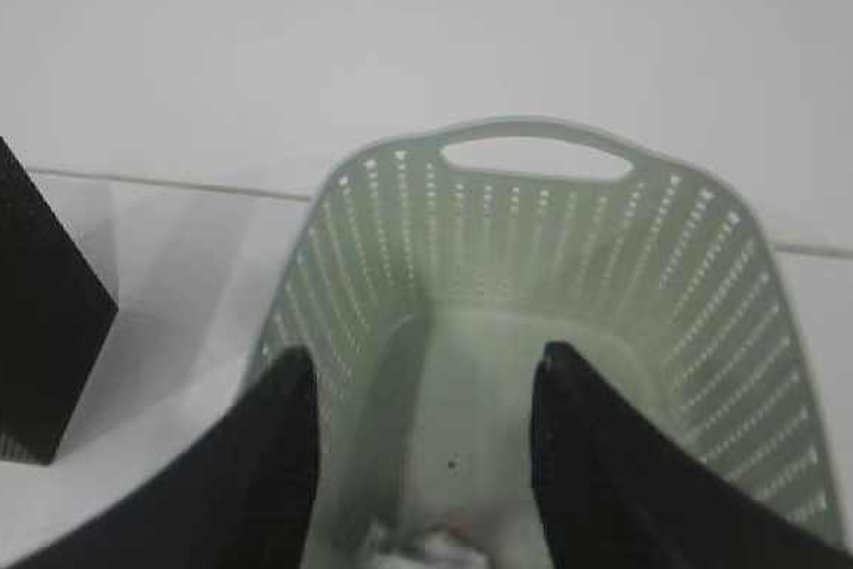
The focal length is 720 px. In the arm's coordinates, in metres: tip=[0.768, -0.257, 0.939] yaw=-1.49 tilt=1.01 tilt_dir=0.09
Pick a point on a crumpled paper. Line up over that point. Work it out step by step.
Crumpled paper: at (425, 568)
Spot straight below the gripper: (426, 534)
Gap right in the picture ≈ -0.001 m
Gap up in the picture ≈ -0.010 m
Picture right, in the arm's axes = (cos(yaw), sin(yaw)) = (cos(-1.49), sin(-1.49)) = (0.081, -0.997)
Picture up, in the arm's axes = (-sin(yaw), cos(yaw)) = (0.997, 0.081)
Move = gap right × picture right + gap up × picture up = -0.001 × (0.081, -0.997) + (-0.010) × (0.997, 0.081) = (-0.010, 0.000) m
Target = tip + move = (0.768, -0.257) + (-0.010, 0.000) = (0.758, -0.257) m
Distance to move = √((-0.010)² + 0.000²) = 0.010 m
Already lined up (within 0.02 m)? 0.010 < 0.02, so yes
